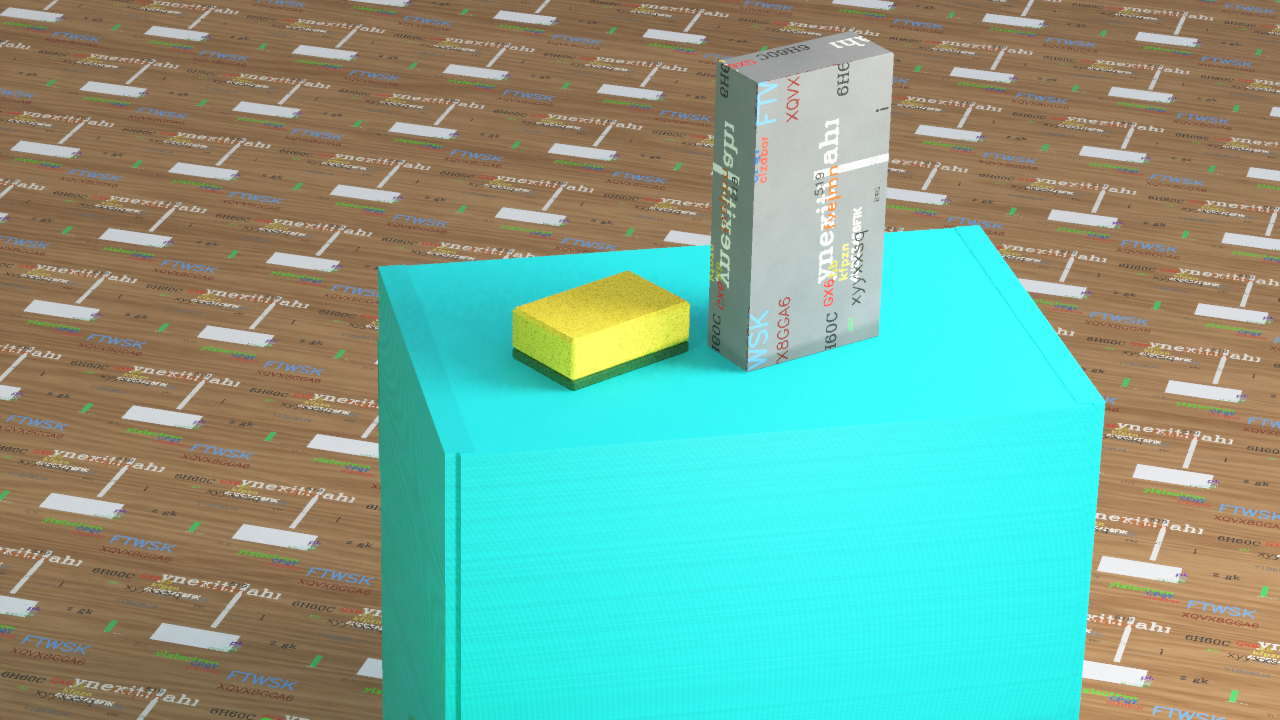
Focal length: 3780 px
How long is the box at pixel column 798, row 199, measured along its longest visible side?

0.6 ft.

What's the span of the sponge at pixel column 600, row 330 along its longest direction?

0.3 ft.

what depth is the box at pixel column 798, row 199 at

6.9 ft.

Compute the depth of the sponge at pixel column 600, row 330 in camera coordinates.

6.9 ft.

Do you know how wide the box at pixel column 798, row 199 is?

0.3 ft.

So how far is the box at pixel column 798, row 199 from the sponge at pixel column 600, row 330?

0.4 ft.

